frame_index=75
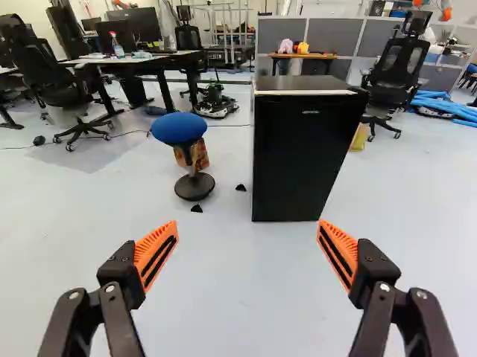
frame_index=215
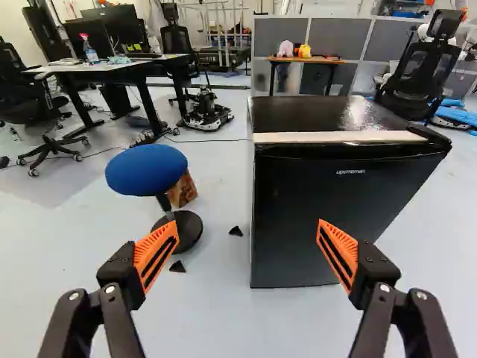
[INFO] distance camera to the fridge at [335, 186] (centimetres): 46.2
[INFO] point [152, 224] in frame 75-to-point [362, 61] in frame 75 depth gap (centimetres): 172.1
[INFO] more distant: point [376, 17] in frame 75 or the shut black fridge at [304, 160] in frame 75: point [376, 17] in frame 75
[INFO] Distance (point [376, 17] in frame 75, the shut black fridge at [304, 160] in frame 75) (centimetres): 331.0
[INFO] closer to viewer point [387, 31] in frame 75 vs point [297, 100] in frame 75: point [297, 100] in frame 75
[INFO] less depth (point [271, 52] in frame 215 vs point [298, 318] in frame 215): point [298, 318] in frame 215
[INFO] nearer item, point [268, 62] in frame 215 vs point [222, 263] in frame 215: point [222, 263] in frame 215
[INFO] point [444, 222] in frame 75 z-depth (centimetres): 119.0
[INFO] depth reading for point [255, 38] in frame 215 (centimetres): 270.0
